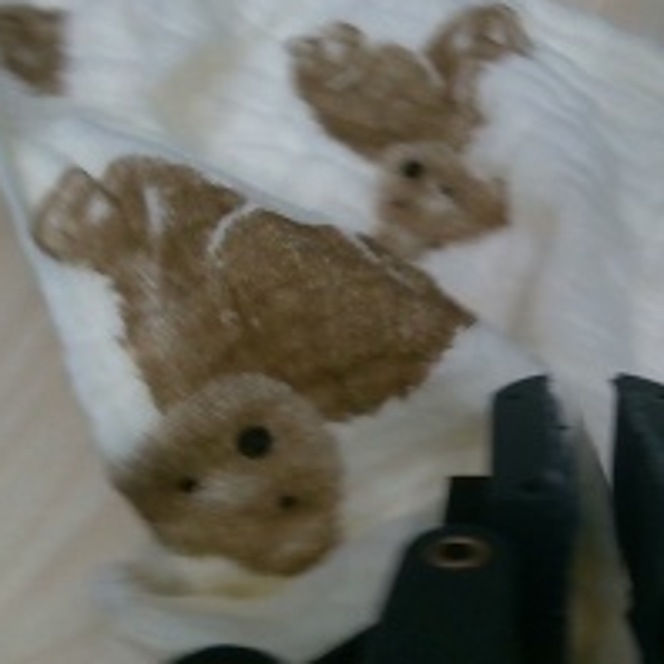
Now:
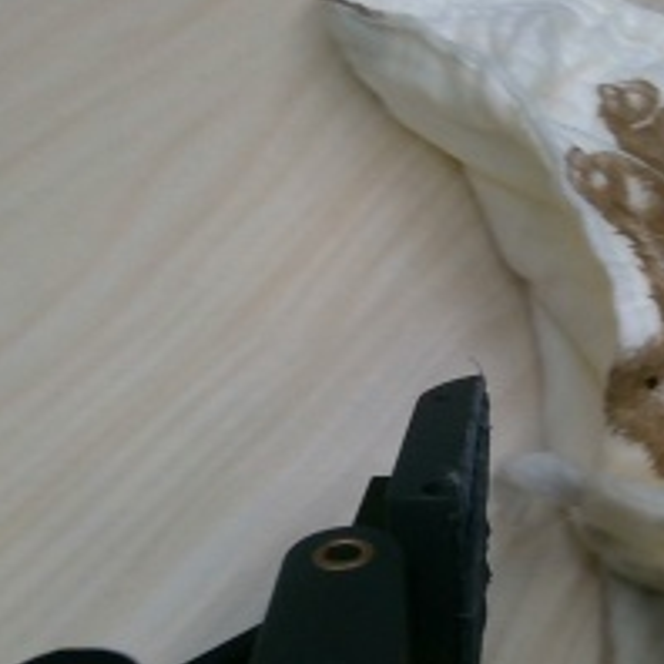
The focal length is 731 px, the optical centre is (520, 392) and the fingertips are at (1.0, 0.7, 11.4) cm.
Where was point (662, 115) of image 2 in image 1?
[366, 63]
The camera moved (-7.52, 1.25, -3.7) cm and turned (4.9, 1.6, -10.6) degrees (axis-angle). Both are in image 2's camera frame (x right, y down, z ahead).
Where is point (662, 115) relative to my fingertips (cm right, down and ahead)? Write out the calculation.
Match in image 1: (366, 63)
Lens distortion: small
Without the rotation = (366, 63) rotated by (-4.9, -1.6, 10.6) degrees = (406, 110)
Parallax in x = 406 - 662 = -256 px
Pixels from centre = 406 - 520 = -114 px
Depth = (focal length * move right - pixels from centre * move ahead) / parallax = (731 * (-7.52) - (-114) * (-3.7)) / (-256) = (-5497.12 - 421.8) / (-256) = -5918.92 / (-256) = 23.1 cm
Right of the camera = (x - centre x) * depth / focal length = (662 - 520) * 23.1 / 731 = 4.5 cm
Down from the camera = (y - centre y) * depth / focal length = (115 - 392) * 23.1 / 731 = -8.8 cm
From the fingertips = (right, down, depth) - fingertips = (4.5, -8.8, 23.1) - (1.0, 0.7, 11.4) = (3.5, -9.5, 11.7) cm
Would closing now pinch that exact spot? no
